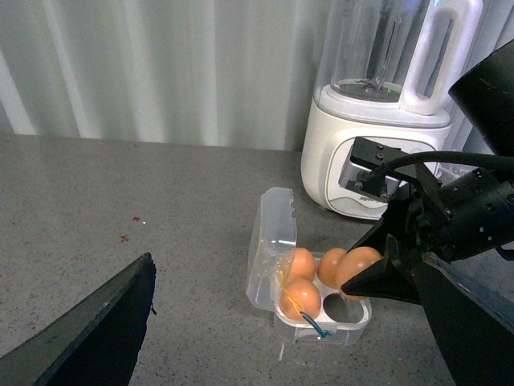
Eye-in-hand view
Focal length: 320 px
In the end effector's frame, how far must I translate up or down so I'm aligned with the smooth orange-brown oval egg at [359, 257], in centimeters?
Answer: 12.5 cm down
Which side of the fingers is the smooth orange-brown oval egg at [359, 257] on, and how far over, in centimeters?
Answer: 8.5 cm right
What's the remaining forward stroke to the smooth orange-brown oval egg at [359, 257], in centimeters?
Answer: 14.9 cm
